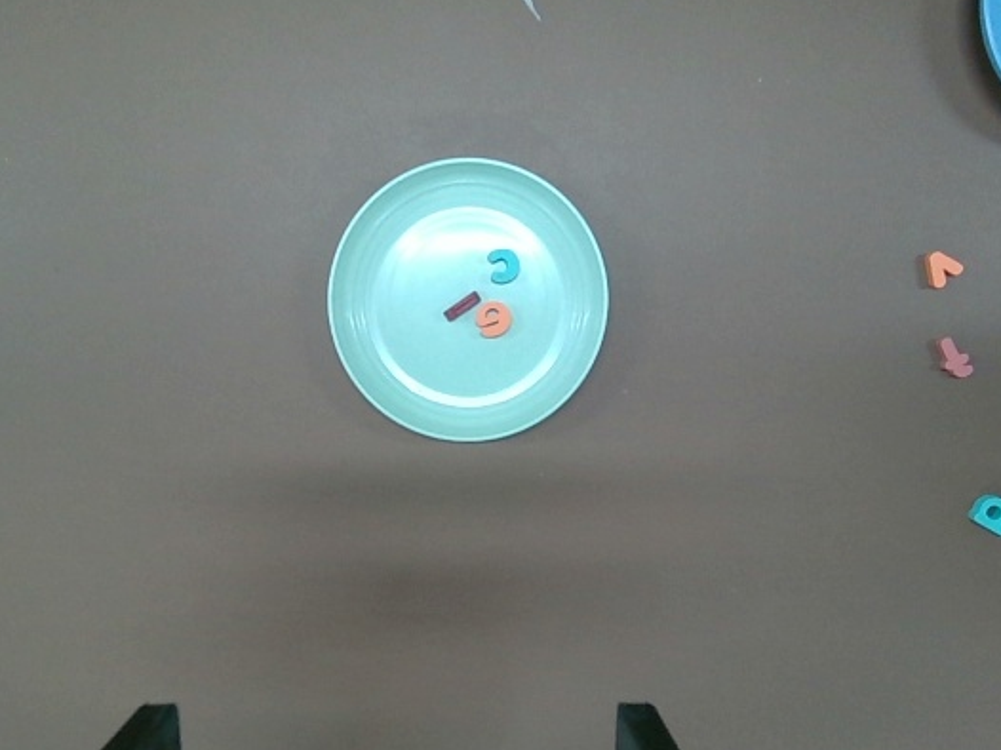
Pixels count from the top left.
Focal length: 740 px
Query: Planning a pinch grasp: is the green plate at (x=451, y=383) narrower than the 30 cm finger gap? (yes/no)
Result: Yes
